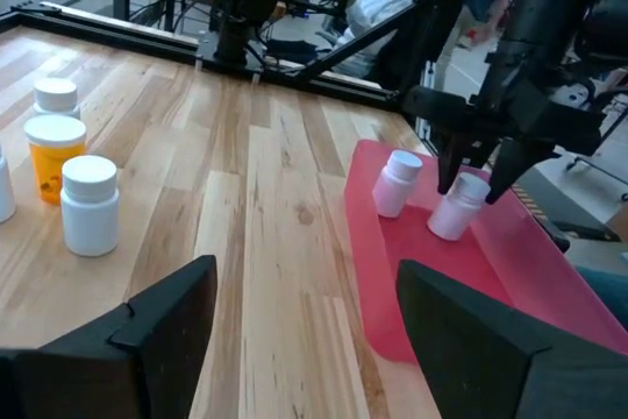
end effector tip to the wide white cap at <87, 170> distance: 0.221 metres.
